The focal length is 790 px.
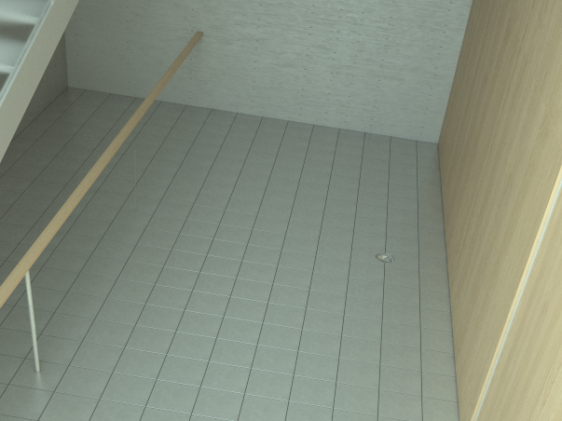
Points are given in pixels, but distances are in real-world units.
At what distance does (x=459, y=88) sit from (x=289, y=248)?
312cm

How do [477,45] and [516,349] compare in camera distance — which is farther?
[477,45]

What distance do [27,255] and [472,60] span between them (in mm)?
5439

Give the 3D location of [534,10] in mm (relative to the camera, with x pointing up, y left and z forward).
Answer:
(1300, -1748, 6202)

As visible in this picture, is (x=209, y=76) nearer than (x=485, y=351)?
No

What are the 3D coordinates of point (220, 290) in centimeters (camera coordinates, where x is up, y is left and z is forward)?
(-65, 51, 685)

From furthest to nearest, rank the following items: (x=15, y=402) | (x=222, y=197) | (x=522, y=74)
(x=222, y=197), (x=522, y=74), (x=15, y=402)

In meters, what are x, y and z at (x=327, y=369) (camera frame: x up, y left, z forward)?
(-1.16, -0.36, 5.97)

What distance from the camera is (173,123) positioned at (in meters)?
10.2

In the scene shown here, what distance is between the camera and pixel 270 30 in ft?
34.0

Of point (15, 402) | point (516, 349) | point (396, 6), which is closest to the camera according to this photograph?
point (516, 349)

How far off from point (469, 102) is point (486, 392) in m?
4.11

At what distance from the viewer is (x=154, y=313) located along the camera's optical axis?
6.41 metres

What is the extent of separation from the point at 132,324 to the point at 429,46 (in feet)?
18.3

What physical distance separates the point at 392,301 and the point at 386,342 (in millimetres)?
668

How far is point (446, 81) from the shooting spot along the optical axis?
34.0 feet

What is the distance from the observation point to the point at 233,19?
1038 centimetres

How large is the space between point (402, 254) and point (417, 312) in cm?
103

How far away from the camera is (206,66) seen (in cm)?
1062

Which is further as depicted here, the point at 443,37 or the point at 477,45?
the point at 443,37

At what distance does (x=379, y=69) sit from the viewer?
34.1 ft

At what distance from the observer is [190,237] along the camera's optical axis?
7645 millimetres

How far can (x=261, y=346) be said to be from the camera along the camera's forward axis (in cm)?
616
